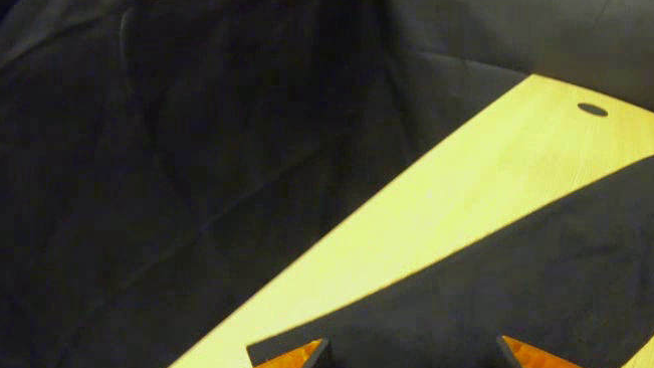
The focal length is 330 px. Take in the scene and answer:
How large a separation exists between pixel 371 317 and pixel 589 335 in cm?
12.5

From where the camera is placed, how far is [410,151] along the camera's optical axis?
0.849m

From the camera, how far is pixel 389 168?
0.822 metres

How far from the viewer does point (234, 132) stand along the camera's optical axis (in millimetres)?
455

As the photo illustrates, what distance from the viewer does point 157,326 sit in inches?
16.44

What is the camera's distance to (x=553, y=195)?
0.698ft

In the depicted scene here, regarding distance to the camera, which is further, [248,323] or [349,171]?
[349,171]

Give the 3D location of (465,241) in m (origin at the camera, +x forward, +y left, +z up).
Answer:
(0.191, -0.090, -0.043)

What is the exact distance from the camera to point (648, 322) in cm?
9.7

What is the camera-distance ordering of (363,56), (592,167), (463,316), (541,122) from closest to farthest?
1. (463,316)
2. (592,167)
3. (541,122)
4. (363,56)

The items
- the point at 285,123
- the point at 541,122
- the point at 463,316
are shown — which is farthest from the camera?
the point at 285,123

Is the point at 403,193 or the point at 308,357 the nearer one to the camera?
the point at 308,357

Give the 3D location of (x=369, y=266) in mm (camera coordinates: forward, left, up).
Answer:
(190, -25, -58)

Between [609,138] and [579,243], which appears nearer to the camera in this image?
[579,243]

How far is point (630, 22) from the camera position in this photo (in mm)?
310

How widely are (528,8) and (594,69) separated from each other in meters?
0.194

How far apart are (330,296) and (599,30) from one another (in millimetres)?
671

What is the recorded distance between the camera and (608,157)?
249 millimetres

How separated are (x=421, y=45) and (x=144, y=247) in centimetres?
71.7

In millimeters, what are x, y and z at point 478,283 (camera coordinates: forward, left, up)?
(160, -85, -65)

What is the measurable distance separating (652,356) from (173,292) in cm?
55.7

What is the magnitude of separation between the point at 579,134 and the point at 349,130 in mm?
470

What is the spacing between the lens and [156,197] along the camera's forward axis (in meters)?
0.385
